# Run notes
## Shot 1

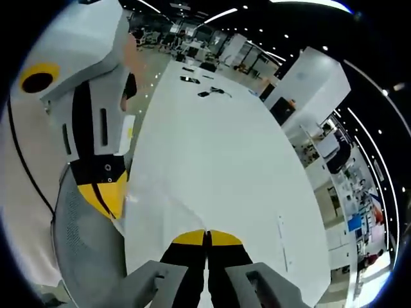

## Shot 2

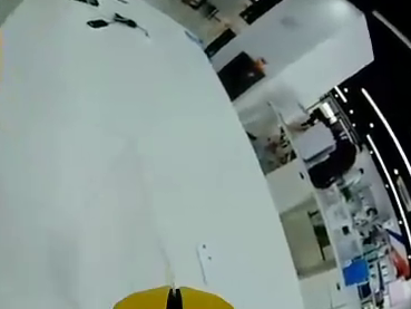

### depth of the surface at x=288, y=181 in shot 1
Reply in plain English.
Relative to the camera, the surface at x=288, y=181 in shot 1 sits at a depth of 70.8 cm.

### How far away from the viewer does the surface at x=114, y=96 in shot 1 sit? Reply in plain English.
The depth of the surface at x=114, y=96 in shot 1 is 6.3 cm.

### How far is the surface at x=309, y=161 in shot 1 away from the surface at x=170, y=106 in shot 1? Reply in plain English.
The segment joining the surface at x=309, y=161 in shot 1 and the surface at x=170, y=106 in shot 1 has a length of 386.6 cm.

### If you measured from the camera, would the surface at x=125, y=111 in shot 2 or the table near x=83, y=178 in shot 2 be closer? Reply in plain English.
In the comparison between the surface at x=125, y=111 in shot 2 and the table near x=83, y=178 in shot 2, the closer to the camera is the table near x=83, y=178 in shot 2.

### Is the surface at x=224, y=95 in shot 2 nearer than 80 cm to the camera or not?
No

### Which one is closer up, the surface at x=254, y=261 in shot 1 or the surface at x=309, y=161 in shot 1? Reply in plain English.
Of the two, the surface at x=254, y=261 in shot 1 and the surface at x=309, y=161 in shot 1, the one nearest the camera is the surface at x=254, y=261 in shot 1.

